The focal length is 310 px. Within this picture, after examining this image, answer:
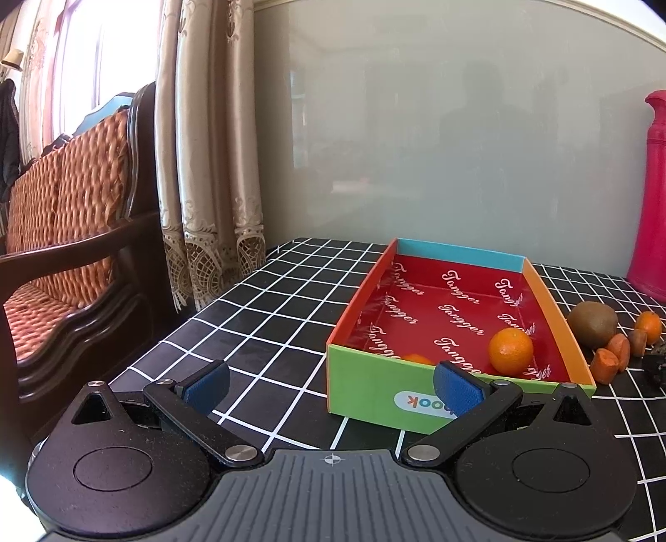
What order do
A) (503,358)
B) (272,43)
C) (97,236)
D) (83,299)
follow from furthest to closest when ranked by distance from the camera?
(83,299)
(272,43)
(97,236)
(503,358)

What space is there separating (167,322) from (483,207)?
0.702 meters

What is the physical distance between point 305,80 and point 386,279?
44.9 cm

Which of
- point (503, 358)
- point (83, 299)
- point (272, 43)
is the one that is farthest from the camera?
point (83, 299)

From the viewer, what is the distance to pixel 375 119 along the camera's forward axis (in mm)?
505

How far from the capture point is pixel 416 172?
52.0cm

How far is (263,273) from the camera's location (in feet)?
1.379

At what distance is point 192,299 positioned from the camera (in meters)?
0.590

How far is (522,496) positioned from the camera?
40 millimetres

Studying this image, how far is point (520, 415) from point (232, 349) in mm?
238

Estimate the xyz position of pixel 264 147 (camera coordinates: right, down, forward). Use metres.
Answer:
(-0.143, -0.293, 0.596)

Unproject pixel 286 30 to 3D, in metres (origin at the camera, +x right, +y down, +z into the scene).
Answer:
(-0.097, -0.533, 0.475)

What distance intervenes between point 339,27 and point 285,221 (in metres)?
0.429

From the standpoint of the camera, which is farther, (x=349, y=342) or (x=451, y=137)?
(x=451, y=137)

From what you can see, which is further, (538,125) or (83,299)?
(83,299)

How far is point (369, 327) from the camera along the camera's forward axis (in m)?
0.279

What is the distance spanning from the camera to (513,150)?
44.1cm

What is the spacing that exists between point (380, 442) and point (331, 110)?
0.555 m

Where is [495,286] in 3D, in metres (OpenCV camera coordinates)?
(0.199, -0.002, 0.344)

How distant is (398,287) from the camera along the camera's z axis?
0.375 meters

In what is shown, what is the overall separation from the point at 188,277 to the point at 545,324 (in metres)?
0.597

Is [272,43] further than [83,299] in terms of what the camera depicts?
No

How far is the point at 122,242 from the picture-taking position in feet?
1.658
